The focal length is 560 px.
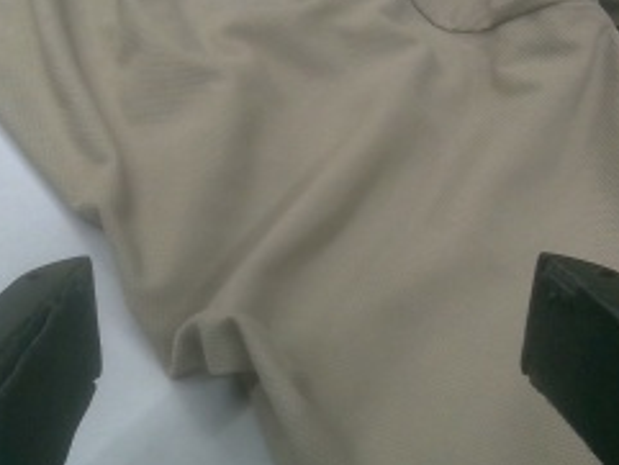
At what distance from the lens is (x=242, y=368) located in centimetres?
13.5

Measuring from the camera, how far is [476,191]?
18.1 centimetres

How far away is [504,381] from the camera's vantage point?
14.4cm

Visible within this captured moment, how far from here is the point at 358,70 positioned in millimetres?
206

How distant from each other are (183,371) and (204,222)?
0.145ft

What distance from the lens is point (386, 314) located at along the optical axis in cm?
15.1

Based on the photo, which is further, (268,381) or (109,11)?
(109,11)

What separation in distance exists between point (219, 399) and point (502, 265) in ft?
0.292

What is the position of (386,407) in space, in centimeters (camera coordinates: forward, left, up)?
(13.6, -1.8, -4.2)

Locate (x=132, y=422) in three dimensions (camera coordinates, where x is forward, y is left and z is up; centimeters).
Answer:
(12.5, 4.1, -4.4)

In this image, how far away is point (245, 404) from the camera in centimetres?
13.2

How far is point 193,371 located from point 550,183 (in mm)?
128

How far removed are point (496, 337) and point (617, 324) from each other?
0.076 m

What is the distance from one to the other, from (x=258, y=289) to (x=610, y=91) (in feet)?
0.519

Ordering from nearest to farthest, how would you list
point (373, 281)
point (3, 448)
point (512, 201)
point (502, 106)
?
point (3, 448) → point (373, 281) → point (512, 201) → point (502, 106)

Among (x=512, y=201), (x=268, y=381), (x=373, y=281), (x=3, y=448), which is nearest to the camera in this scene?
(x=3, y=448)

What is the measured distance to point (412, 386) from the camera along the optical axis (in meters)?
0.140

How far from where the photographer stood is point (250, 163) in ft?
0.569

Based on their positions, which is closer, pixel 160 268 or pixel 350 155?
pixel 160 268

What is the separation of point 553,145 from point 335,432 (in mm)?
127

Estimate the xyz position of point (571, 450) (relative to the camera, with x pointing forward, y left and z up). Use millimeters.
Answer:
(135, -61, -52)

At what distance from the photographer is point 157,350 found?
0.136m

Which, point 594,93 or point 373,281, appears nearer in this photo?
point 373,281
